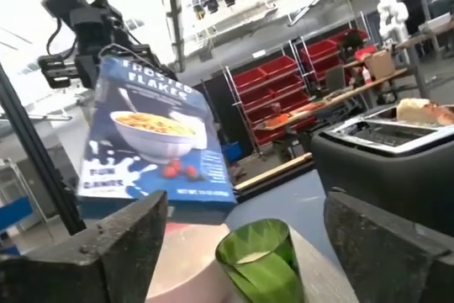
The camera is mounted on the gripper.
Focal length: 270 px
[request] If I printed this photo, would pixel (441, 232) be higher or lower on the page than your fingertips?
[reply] lower
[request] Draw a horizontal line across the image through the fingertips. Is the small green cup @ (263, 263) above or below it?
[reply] below
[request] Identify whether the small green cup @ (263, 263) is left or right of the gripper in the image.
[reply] right
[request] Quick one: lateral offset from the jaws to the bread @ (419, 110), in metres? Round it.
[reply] right 0.18 metres
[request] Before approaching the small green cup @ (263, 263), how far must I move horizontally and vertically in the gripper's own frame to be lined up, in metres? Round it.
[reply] right 0.04 metres, down 0.15 metres
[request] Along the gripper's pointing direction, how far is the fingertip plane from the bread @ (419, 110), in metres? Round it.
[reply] 0.16 metres
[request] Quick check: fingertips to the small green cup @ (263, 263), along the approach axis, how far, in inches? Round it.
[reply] 5 inches
